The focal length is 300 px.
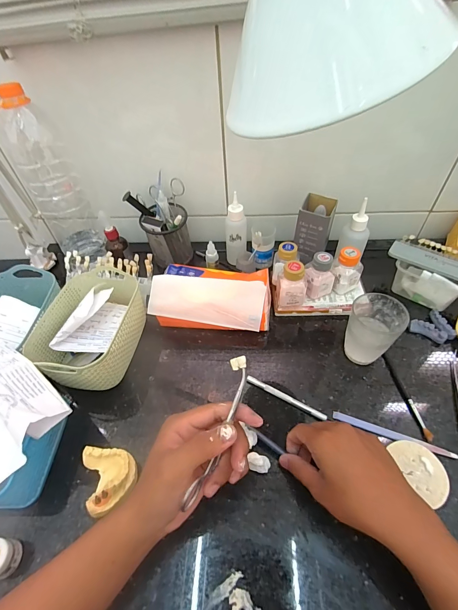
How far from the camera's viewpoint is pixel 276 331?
0.484 m

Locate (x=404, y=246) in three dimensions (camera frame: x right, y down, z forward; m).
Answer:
(0.289, -0.096, 0.500)

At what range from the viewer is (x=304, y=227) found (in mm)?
518

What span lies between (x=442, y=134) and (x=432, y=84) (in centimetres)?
7.9

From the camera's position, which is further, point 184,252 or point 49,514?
point 184,252

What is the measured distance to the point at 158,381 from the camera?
44.2cm

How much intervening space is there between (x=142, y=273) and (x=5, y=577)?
0.398m

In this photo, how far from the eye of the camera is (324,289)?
0.479 metres

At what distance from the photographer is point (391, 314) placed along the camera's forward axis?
40.8cm

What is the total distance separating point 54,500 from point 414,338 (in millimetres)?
525

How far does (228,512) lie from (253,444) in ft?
0.246

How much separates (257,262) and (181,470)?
0.424m

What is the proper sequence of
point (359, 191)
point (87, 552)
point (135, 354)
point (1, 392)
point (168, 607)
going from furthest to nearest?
point (359, 191)
point (135, 354)
point (1, 392)
point (168, 607)
point (87, 552)

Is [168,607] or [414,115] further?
[414,115]

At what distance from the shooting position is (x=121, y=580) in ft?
0.849

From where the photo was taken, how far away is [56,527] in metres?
0.333

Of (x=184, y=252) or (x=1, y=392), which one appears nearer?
(x=1, y=392)

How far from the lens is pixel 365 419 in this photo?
38.7 cm

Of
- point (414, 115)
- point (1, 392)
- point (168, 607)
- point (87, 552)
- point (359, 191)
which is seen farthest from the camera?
point (359, 191)

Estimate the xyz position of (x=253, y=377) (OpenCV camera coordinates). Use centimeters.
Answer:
(3.5, 10.3, 42.8)

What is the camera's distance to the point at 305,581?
0.960 feet

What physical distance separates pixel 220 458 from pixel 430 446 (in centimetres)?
26.7

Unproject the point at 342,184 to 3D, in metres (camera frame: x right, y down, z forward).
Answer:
(0.244, -0.258, 0.651)
